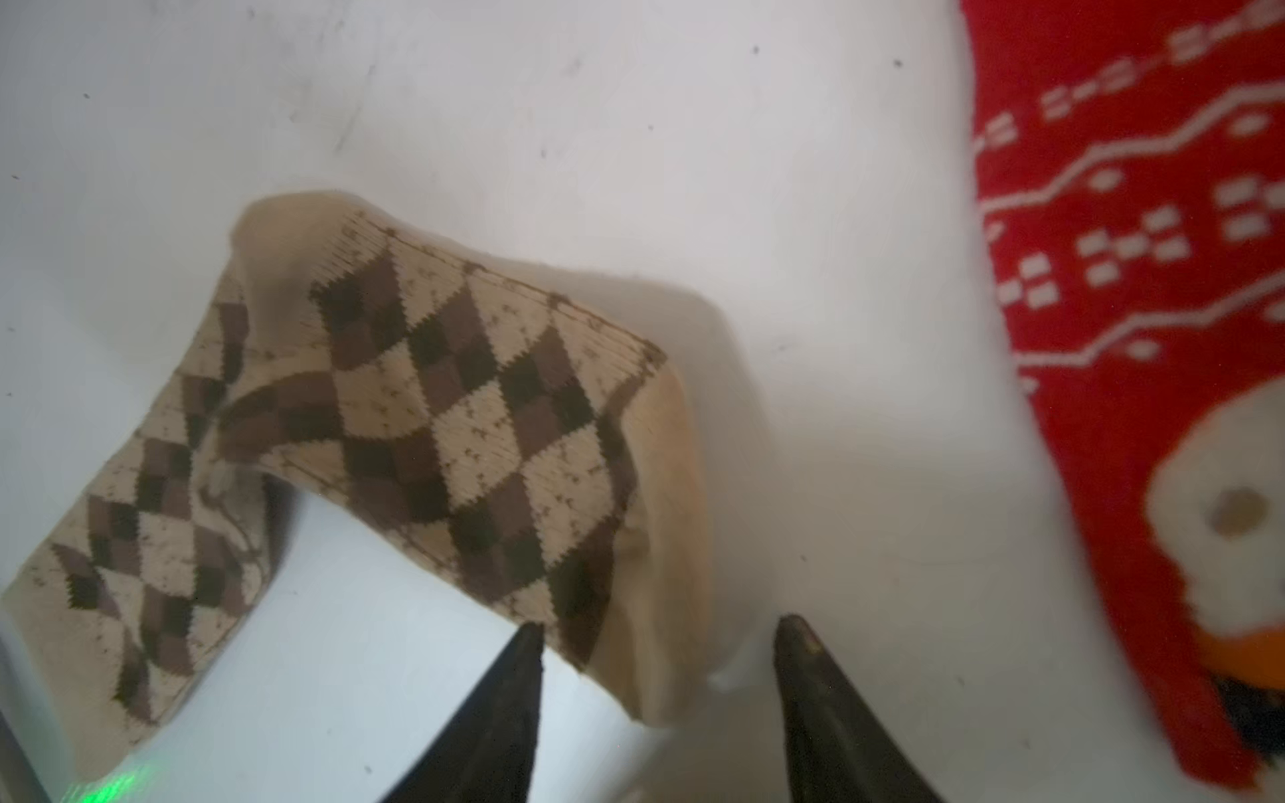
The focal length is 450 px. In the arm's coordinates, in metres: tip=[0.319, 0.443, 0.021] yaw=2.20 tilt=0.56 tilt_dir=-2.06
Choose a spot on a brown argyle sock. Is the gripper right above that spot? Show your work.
Brown argyle sock: pixel (381, 375)
Spot straight below the gripper: (648, 649)
Offset right in the picture ≈ -0.078 m
Offset up in the picture ≈ 0.057 m
Picture right, in the arm's axes = (cos(yaw), sin(yaw)) = (cos(2.20), sin(2.20)) = (-0.589, 0.808)
Picture up, in the arm's axes = (-sin(yaw), cos(yaw)) = (-0.808, -0.589)
Move = offset right * picture right + offset up * picture up = -0.078 * (-0.589, 0.808) + 0.057 * (-0.808, -0.589) = (0.000, -0.097) m
Target = tip + move = (0.319, 0.443) + (0.000, -0.097) = (0.319, 0.346) m
Length of the move = sqrt(0.000^2 + (-0.097)^2) = 0.097 m
Lined up (within 0.02 m)? 0.097 >= 0.02, so no
